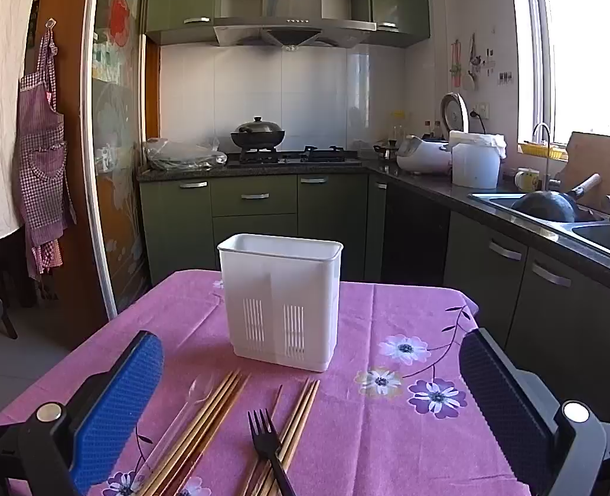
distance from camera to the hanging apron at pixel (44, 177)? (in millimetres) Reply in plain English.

Depth: 1153 millimeters.

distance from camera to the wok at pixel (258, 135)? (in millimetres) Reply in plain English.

Depth: 1997 millimeters.

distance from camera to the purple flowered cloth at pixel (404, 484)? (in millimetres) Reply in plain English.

Depth: 278 millimeters.

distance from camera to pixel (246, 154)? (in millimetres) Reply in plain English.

Depth: 2122 millimeters.

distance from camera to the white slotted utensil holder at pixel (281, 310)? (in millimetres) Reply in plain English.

Depth: 428 millimeters.

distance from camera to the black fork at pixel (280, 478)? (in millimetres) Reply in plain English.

Depth: 281 millimeters.

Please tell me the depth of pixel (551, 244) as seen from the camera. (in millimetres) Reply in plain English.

Maybe 685 millimeters.

